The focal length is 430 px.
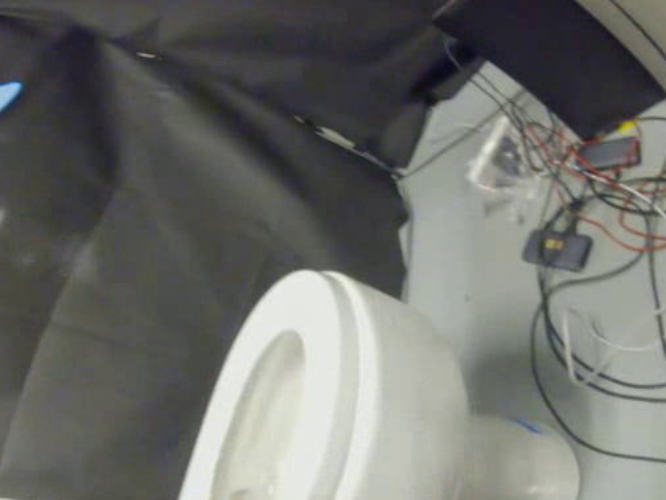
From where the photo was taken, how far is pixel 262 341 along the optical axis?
1.451 ft

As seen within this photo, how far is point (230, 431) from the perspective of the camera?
42.7 centimetres

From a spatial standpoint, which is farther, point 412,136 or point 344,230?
point 412,136

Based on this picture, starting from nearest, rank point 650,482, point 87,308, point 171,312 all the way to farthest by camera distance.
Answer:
point 650,482
point 87,308
point 171,312

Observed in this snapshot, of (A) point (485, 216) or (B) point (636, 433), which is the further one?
(A) point (485, 216)

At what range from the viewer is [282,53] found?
1.082 meters

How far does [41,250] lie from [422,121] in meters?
1.081

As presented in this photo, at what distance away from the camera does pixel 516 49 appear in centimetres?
51.6

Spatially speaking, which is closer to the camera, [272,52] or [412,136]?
[272,52]

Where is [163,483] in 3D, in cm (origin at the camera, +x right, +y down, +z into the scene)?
(-30.7, 44.9, 60.9)

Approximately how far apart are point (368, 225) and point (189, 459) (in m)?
0.734

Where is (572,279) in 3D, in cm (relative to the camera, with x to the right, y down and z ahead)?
(34.7, 3.1, 56.4)

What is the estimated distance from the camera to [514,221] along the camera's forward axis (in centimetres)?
75.3

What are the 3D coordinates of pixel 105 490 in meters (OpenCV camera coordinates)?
(-0.401, 0.439, 0.553)

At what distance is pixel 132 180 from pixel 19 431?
603 millimetres

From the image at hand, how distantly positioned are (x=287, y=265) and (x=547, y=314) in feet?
1.780

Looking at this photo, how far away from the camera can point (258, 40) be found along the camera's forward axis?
1048 mm

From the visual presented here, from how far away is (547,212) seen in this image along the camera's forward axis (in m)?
0.673

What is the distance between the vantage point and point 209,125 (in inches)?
38.39

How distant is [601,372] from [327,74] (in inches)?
41.90

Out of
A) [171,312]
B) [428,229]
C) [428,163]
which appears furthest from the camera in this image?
[428,163]

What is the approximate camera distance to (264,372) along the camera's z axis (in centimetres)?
44.8

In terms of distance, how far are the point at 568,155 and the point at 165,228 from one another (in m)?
0.765
